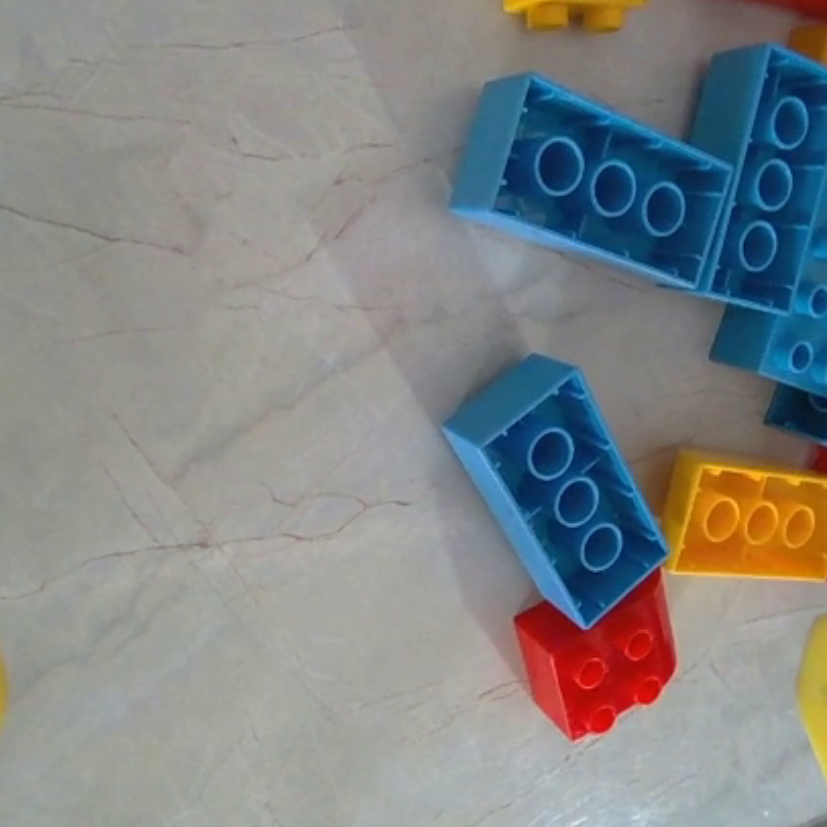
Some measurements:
**Question:** In image terms, is the needed movement of the small blue lego @ (797, 347) to the left or to the right to align it with the gripper?
**Answer:** left

**Question:** From the camera's view, is the bigger blue lego @ (530, 438) to the right of my hand?
**Answer:** Yep

**Question:** For the gripper to line itself up with the red lego @ (589, 677), does it need to move left or right?
**Answer:** right

**Question:** with the small blue lego @ (797, 347) as reference, is the red lego @ (589, 677) up or down in the image
**Answer:** down

**Question:** To bring the red lego @ (589, 677) over to the bigger blue lego @ (530, 438), does the robot need to move it down or up in the image?
**Answer:** up

